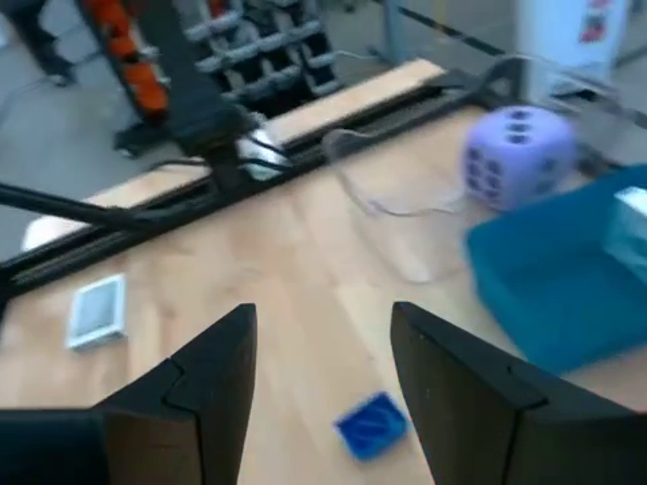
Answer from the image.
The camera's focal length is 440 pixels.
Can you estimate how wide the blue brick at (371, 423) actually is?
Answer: Roughly 4.6 centimetres.
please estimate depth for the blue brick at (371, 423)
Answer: 33.1 centimetres.
